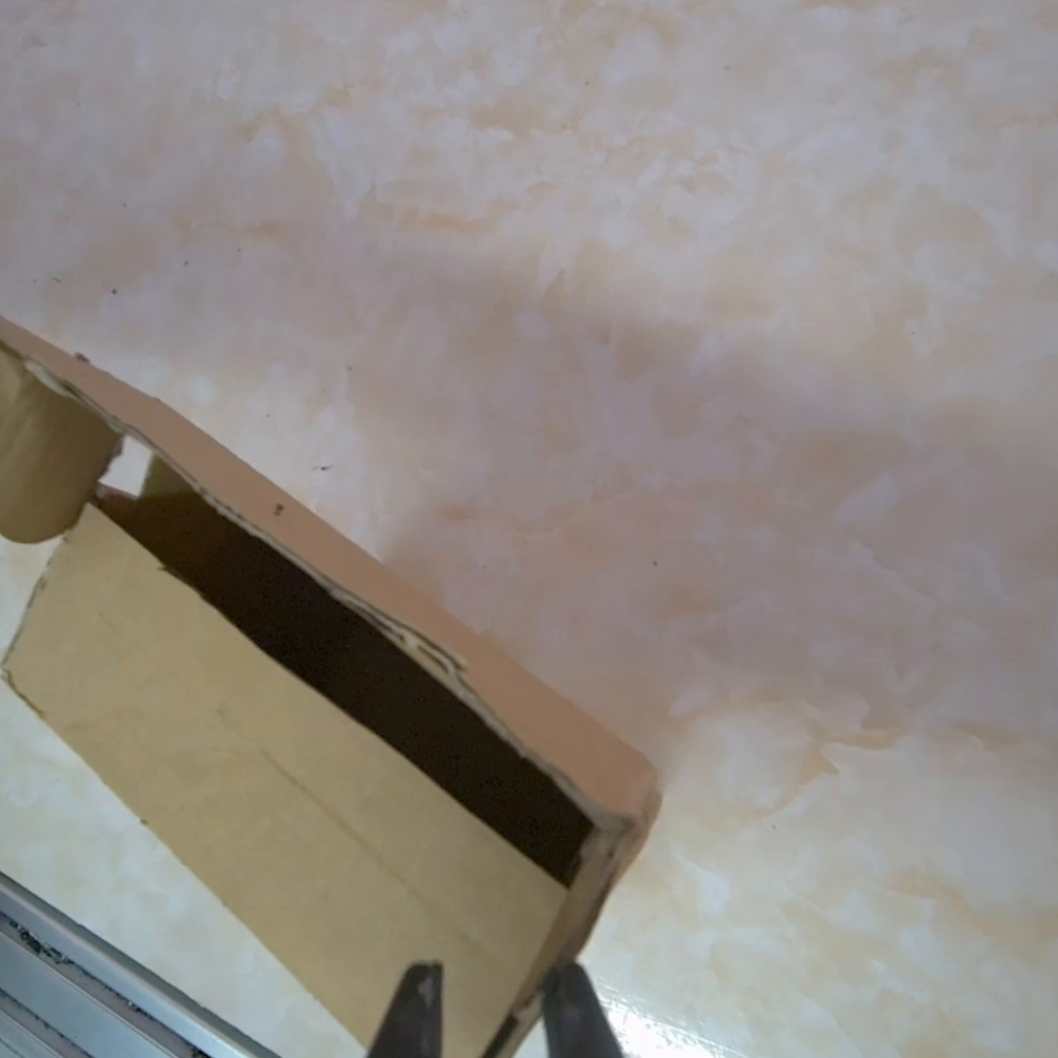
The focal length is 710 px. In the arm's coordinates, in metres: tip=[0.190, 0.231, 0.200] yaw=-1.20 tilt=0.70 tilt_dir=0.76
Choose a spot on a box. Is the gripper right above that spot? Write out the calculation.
Box: at (384, 794)
Spot straight below the gripper: (544, 930)
Offset right in the image ~ -0.033 m
Offset up in the image ~ 0.023 m
Image right, in the arm's axes = (cos(yaw), sin(yaw)) = (cos(-1.20), sin(-1.20)) = (0.362, -0.932)
Image up, in the arm's axes = (-sin(yaw), cos(yaw)) = (0.932, 0.362)
Move = offset right * image right + offset up * image up = -0.033 * (0.362, -0.932) + 0.023 * (0.932, 0.362) = (0.009, 0.039) m
Goal = tip + move = (0.190, 0.231) + (0.009, 0.039) = (0.199, 0.270) m
Length of the move = sqrt(0.009**2 + 0.039**2) = 0.040 m
Lined up (within 0.02 m)? 0.040 >= 0.02, so no
